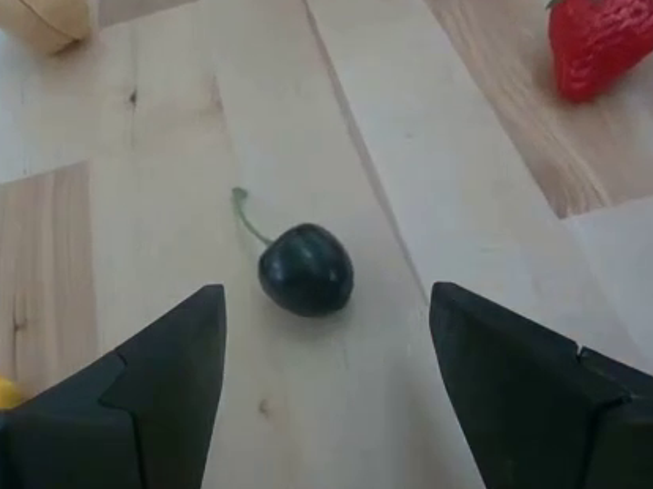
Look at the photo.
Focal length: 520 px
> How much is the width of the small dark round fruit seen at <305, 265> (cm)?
2.4
